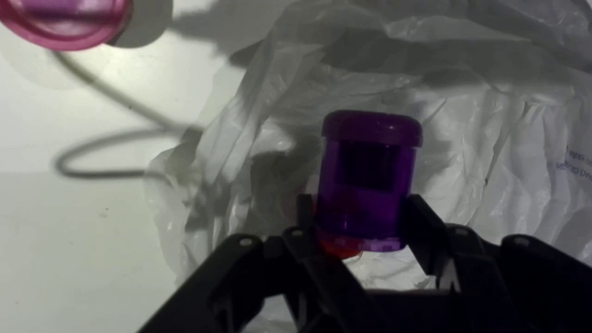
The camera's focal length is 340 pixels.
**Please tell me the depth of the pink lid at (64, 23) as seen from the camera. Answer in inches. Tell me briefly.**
The camera is 5.3 inches from the pink lid at (64, 23).

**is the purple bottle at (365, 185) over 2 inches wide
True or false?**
False

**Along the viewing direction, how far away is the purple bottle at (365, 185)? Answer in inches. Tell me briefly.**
Maybe 5.7 inches.

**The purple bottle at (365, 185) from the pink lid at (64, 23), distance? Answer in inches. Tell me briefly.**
Close to 5.4 inches.

